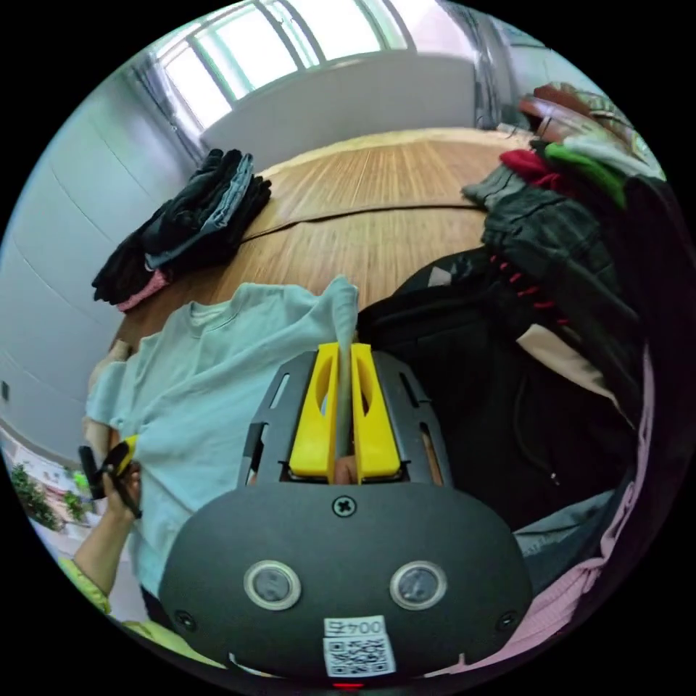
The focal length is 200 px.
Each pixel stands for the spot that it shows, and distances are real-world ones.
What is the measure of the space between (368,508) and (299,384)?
0.191 ft

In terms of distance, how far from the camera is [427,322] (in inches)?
6.24

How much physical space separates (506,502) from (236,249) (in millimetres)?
560

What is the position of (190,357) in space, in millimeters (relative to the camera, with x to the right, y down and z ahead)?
(-256, 6, 267)

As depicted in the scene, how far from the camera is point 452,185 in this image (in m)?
0.28

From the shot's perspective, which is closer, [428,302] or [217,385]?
[428,302]

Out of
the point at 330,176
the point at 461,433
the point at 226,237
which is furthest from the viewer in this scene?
the point at 330,176

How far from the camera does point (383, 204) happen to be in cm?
29.5

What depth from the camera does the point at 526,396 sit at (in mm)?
131

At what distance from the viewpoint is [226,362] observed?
22.5cm

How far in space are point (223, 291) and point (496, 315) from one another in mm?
407

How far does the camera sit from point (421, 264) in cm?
22.2

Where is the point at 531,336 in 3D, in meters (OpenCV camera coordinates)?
(0.155, -0.015, 0.132)

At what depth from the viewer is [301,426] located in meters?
0.07

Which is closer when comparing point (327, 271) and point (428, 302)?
point (428, 302)

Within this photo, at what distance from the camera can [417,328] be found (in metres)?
0.16

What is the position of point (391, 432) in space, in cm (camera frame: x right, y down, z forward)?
(1.5, 2.9, 7.1)

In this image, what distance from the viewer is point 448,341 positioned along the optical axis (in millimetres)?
150

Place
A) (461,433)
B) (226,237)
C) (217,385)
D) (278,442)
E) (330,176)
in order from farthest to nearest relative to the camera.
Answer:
(330,176) → (226,237) → (217,385) → (461,433) → (278,442)

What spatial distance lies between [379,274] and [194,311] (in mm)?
324

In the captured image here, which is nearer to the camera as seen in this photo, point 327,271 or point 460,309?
point 460,309

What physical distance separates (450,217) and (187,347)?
0.47 metres

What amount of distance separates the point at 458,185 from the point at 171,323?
0.62 metres
